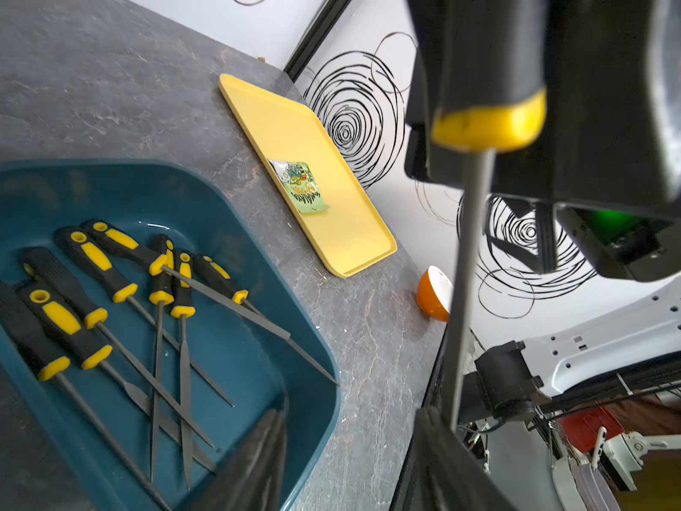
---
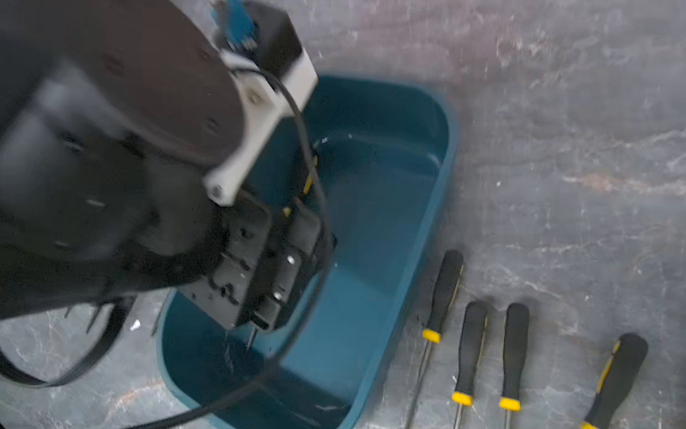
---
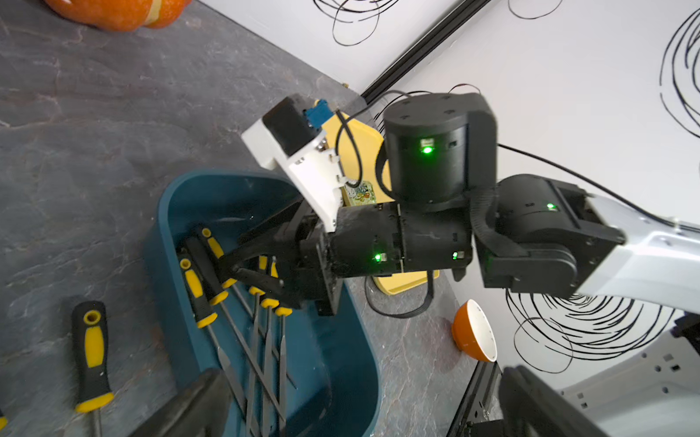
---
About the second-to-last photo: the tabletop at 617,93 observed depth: 303 millimetres
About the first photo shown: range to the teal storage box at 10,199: 183 millimetres
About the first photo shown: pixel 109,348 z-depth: 197 millimetres
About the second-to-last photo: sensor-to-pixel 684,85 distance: 287 millimetres
